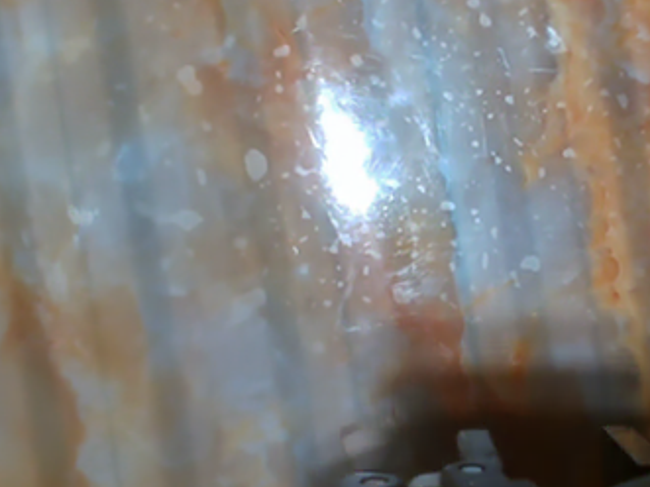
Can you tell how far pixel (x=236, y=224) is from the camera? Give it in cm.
33cm, roughly.
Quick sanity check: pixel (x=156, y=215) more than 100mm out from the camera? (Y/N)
Y
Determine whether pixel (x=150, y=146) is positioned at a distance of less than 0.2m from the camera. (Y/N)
N
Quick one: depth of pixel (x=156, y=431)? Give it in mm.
333mm from the camera.
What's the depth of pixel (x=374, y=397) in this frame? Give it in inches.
13in from the camera.
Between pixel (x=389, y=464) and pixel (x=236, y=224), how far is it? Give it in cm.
Around 10cm, point to point.
